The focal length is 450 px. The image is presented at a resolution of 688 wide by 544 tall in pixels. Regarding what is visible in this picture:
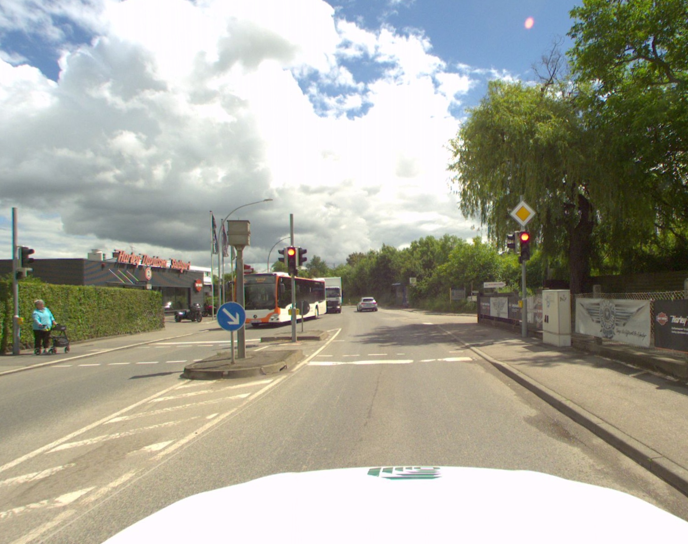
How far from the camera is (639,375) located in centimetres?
647

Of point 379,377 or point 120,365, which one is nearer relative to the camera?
point 379,377

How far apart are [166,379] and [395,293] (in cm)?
5812

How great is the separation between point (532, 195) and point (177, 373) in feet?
42.7

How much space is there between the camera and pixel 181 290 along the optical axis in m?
47.8

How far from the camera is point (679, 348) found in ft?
20.2

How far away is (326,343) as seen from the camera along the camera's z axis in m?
14.7

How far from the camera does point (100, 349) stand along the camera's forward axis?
1580 cm

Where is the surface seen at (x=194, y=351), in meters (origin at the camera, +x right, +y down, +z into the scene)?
(-4.55, 2.45, 14.47)

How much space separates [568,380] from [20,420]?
7.72m

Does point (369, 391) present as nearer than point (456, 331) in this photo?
Yes

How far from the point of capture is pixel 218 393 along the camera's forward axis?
7.38m

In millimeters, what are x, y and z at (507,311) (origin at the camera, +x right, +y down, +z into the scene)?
(6114, 1464, 15933)

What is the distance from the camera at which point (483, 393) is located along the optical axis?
6.50m

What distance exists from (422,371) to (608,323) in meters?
3.91

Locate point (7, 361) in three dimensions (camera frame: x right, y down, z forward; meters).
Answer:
(-8.86, 2.39, 13.04)

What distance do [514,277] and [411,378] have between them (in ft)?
116

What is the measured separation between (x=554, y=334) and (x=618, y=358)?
2.45m

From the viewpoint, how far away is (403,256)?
2528 inches

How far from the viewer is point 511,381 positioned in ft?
23.8

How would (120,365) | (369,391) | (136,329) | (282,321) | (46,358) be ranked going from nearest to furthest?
(369,391) → (120,365) → (46,358) → (136,329) → (282,321)

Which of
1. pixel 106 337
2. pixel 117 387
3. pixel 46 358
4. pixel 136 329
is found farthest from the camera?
pixel 136 329

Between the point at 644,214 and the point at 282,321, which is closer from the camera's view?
the point at 644,214
